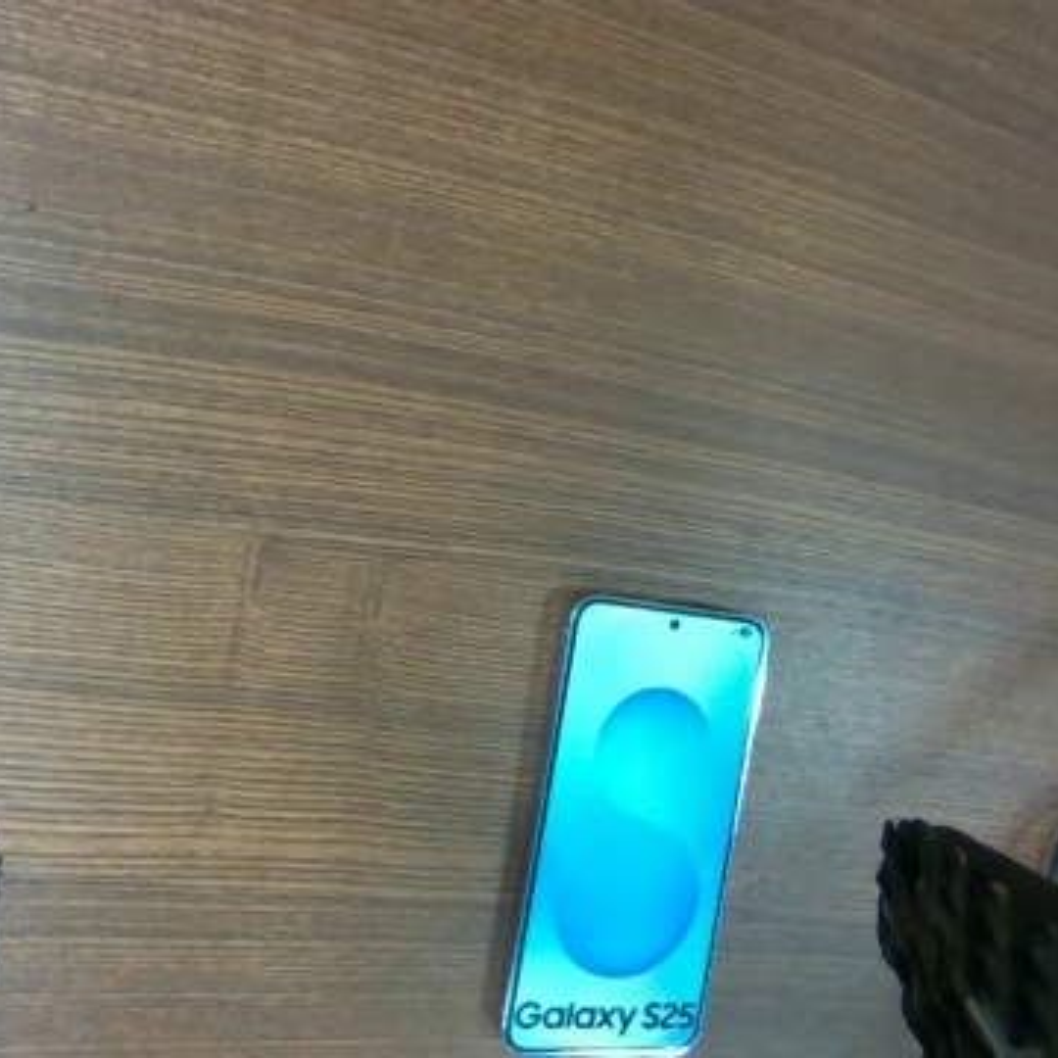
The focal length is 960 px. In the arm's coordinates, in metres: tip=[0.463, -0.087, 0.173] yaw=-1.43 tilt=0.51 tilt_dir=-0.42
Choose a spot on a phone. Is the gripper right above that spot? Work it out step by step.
Phone: at (665, 662)
Where the gripper would land: (263, 627)
Gap right in the image: about 0.125 m
Gap up in the image: about -0.014 m
Image right, in the arm's axes = (cos(yaw), sin(yaw)) = (cos(-1.43), sin(-1.43)) = (0.140, -0.990)
Image up, in the arm's axes = (-sin(yaw), cos(yaw)) = (0.990, 0.140)
Move = gap right * image right + gap up * image up = 0.125 * (0.140, -0.990) + (-0.014) * (0.990, 0.140) = (0.004, -0.126) m
New position = tip + move = (0.463, -0.087) + (0.004, -0.126) = (0.467, -0.213) m
Length of the move = sqrt(0.004^2 + (-0.126)^2) = 0.126 m
Lined up (within 0.02 m)? 0.126 >= 0.02, so no
